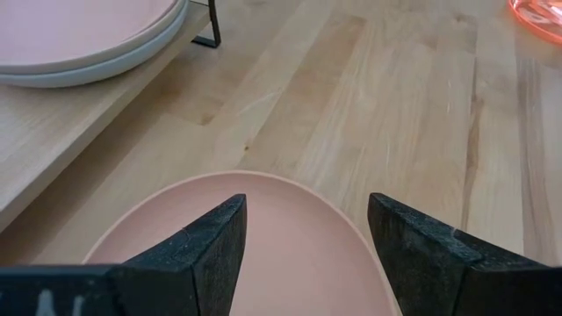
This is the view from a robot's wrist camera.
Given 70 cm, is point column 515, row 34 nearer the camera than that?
Yes.

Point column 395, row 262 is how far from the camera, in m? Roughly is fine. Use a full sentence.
The range from the camera to point column 395, row 262 is 0.09 m.

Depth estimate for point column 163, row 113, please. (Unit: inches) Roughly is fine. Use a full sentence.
Measured from the camera, point column 163, row 113 is 11 in away.

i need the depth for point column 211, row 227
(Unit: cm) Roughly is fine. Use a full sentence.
In camera coordinates, point column 211, row 227 has a depth of 8 cm.

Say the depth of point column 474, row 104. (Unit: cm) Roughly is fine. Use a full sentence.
Point column 474, row 104 sits 29 cm from the camera.

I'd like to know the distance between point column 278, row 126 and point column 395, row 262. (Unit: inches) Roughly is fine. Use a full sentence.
The Euclidean distance from point column 278, row 126 to point column 395, row 262 measures 8 in.

